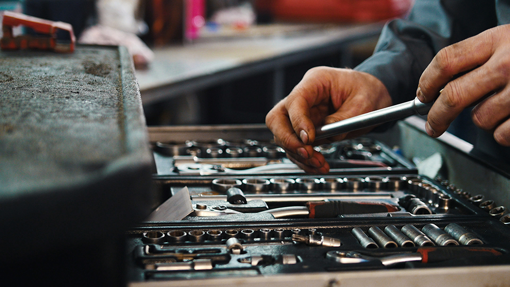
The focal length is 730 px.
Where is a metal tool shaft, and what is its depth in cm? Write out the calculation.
Pixel: (373, 118)
Endpoints: (315, 133), (432, 103)
Size in pixels = sqrt((432 - 315)^2 + (133 - 103)^2) = 121 px
Physical size ≈ 13.0 cm
Depth = focal length * physical size / size in pixels = 730 * 13.0 / 121 = 78.4 cm
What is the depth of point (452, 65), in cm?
71.4
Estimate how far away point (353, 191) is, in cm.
86.6
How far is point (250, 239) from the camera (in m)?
0.701
